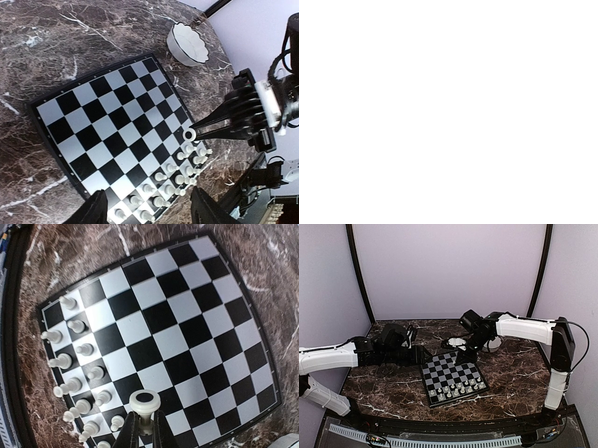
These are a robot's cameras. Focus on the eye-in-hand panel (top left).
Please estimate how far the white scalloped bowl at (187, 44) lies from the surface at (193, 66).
7.5cm.
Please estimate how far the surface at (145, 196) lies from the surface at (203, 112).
26.3cm.
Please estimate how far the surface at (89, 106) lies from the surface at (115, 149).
8.0cm.
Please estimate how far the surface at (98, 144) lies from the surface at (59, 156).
6.3cm.
